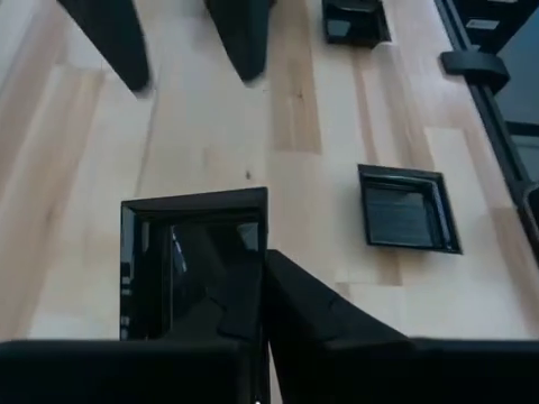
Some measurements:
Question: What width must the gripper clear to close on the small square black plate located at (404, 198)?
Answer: 61 mm

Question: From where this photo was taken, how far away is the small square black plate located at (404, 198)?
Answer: 258 mm

